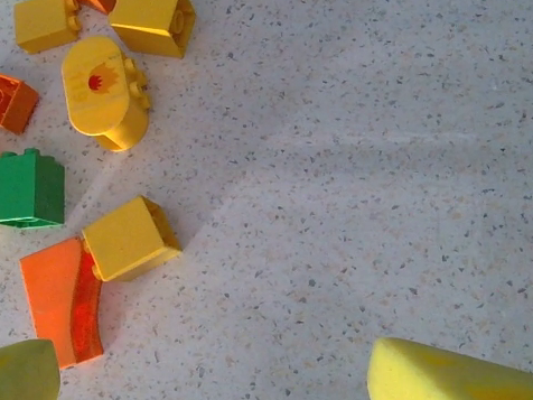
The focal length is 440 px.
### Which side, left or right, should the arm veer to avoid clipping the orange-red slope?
Right

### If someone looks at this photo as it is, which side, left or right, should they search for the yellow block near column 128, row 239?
Left

